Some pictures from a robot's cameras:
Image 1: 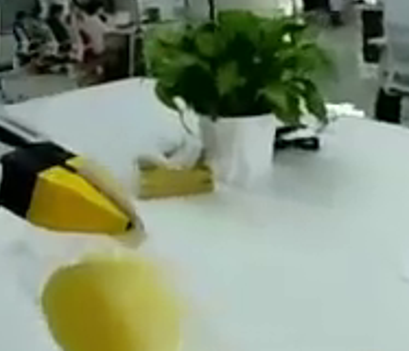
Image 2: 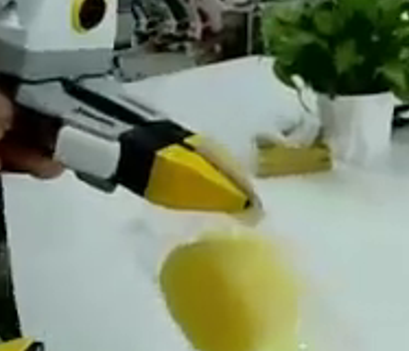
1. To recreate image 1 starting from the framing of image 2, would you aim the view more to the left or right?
Right.
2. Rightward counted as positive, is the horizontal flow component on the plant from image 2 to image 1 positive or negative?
Negative.
